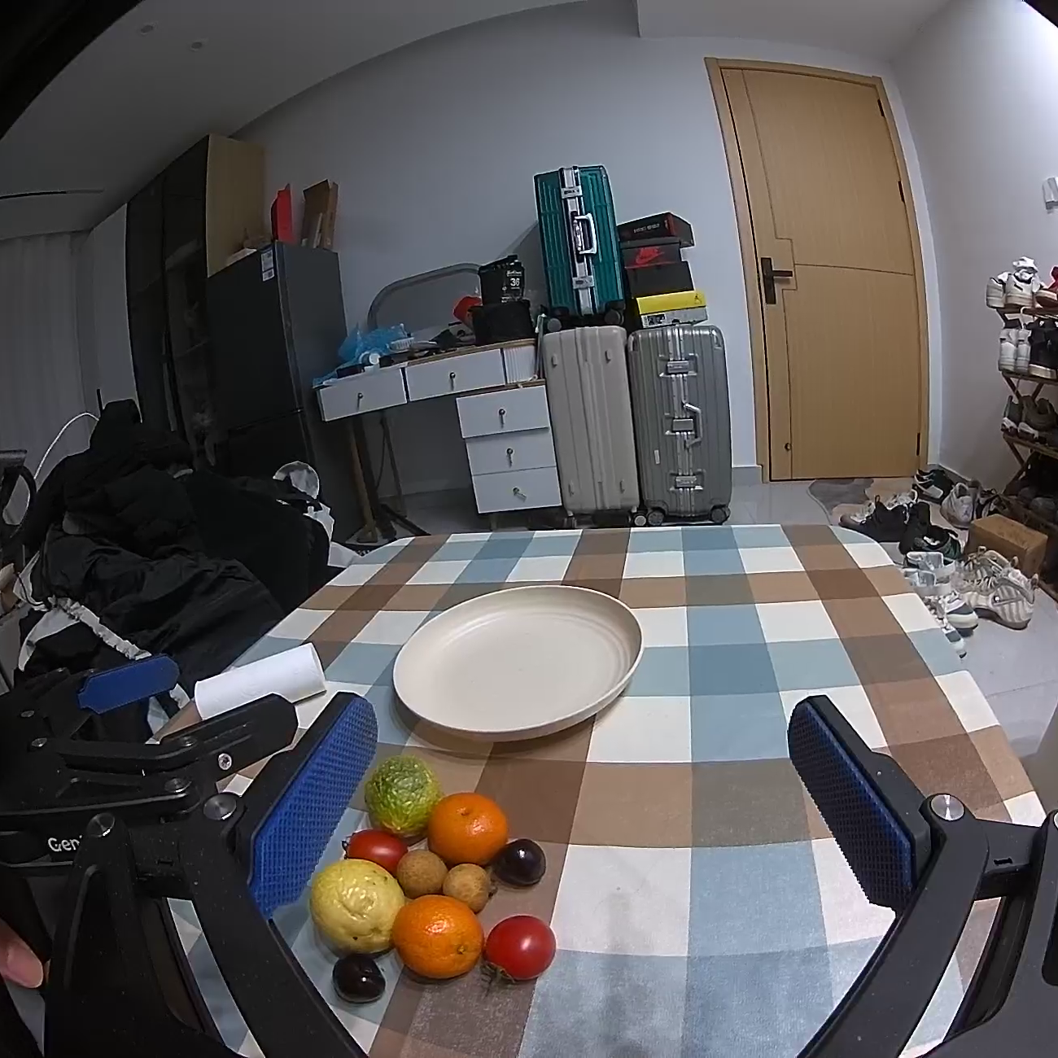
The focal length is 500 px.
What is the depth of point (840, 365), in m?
2.229
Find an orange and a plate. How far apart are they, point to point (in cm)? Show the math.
Orange: pixel (435, 931), depth ≈ 17.2 cm
Plate: pixel (516, 662), depth ≈ 42.9 cm
Gap across the image ≈ 7.9 cm
Depth gap = 42.9 − 17.2 = 25.7 cm
Straight-line distance = √(gap across the image² + depth gap²) = √(7.9² + 25.7²) = 26.9 cm
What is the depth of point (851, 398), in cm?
226.9
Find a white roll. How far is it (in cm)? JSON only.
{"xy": [295, 674], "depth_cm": 39.0}
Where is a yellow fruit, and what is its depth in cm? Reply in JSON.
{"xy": [357, 902], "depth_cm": 17.5}
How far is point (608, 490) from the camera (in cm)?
209.8
